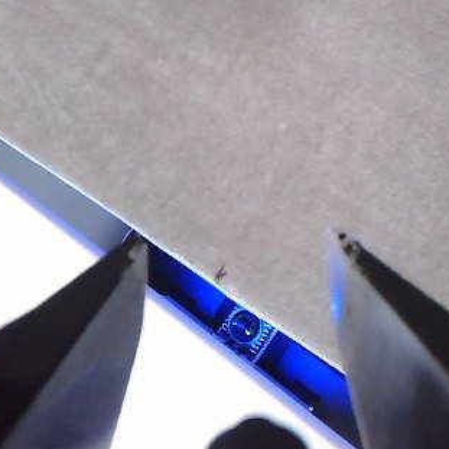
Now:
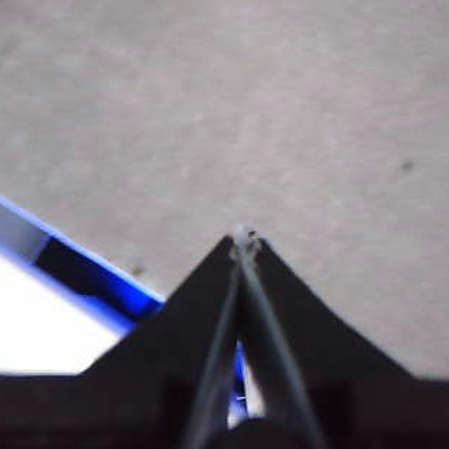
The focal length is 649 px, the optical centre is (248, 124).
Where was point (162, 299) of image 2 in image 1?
[243, 302]
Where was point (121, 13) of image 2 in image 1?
[209, 22]
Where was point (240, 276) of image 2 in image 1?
on the gripper
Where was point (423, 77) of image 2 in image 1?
out of view
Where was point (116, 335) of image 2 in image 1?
[194, 333]
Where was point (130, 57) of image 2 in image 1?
[216, 64]
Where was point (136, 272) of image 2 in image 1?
[218, 275]
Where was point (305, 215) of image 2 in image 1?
[388, 228]
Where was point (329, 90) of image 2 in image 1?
[416, 101]
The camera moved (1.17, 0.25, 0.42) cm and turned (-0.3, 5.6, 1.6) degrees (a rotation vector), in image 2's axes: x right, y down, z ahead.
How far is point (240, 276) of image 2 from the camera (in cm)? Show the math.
Match in image 1: it moves with the camera, so can't triangulate
Estimated depth ≈ 11.3 cm
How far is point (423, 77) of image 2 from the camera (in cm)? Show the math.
Match in image 1: out of view, so can't triangulate
Estimated depth ≈ 36.6 cm
